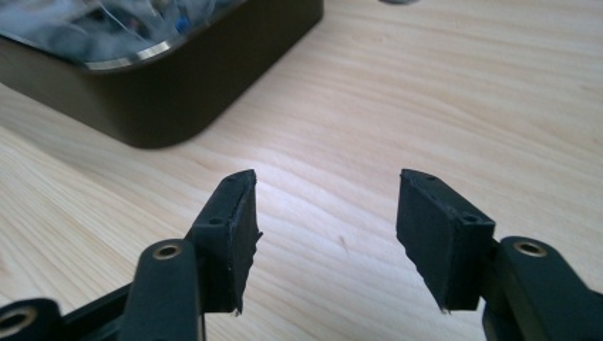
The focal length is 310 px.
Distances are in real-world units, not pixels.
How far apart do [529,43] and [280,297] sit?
29.2 cm

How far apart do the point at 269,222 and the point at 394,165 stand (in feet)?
0.28

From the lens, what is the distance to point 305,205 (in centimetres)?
18.0

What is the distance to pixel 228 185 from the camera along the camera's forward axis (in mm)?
90

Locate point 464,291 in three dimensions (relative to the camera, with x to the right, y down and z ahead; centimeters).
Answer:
(3.8, 2.9, 7.2)

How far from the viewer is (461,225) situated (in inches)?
2.68

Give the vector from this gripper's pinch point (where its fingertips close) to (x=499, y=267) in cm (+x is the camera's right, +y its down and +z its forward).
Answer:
(3.3, 1.4, -4.8)

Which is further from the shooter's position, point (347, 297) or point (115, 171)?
point (115, 171)

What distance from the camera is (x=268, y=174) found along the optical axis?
0.20 metres

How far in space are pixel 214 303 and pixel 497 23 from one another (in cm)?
34.2

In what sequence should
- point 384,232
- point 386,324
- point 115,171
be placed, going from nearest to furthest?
point 386,324 < point 384,232 < point 115,171

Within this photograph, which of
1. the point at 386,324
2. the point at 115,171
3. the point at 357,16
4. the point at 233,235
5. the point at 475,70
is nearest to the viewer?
the point at 233,235

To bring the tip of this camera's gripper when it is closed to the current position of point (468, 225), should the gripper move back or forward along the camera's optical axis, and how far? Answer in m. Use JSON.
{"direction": "back", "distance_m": 0.045}

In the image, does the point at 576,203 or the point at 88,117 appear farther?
the point at 88,117

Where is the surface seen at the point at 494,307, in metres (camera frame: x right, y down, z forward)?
(0.041, 0.029, 0.065)

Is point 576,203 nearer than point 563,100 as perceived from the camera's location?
Yes

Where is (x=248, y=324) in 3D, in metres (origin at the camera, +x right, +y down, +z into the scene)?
(-0.025, 0.072, 0.143)

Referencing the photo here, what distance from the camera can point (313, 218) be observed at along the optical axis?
0.572ft

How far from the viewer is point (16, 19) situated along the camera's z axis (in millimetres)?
238

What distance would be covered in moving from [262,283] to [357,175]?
0.08 meters

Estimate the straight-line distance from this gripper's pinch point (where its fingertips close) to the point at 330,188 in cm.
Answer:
7.4

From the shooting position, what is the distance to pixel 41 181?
206 millimetres

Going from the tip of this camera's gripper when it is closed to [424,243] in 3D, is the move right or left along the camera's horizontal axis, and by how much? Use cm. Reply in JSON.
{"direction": "right", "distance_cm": 2.4}

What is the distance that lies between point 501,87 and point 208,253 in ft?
0.82

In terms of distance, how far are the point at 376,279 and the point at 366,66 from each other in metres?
0.18

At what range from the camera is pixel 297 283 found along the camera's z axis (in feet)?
0.50

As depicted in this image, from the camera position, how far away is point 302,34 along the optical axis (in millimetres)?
293
